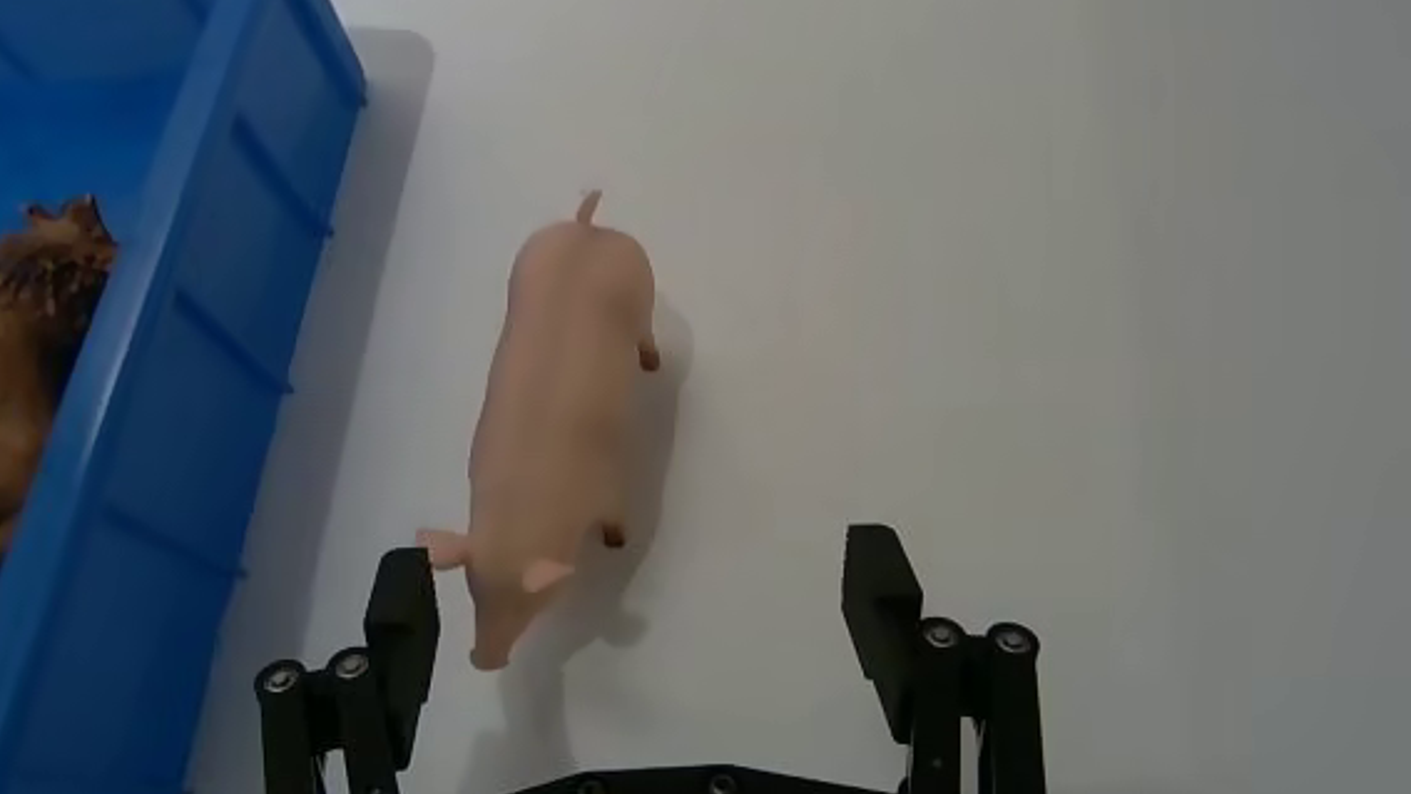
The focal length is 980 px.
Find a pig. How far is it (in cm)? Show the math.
Location: (558, 421)
Edge pixels: (475, 665), (628, 236)
Size in the image = sqrt((628 - 475)**2 + (665 - 236)**2) = 455 px
Physical size ~ 9.1 cm
Depth = focal length * physical size / size in the image = 980 * 9.1 / 455 = 19.6 cm
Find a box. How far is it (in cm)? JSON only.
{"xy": [220, 255], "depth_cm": 21.8}
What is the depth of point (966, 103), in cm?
26.8
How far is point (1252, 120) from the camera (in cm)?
25.2
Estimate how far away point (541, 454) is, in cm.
18.5
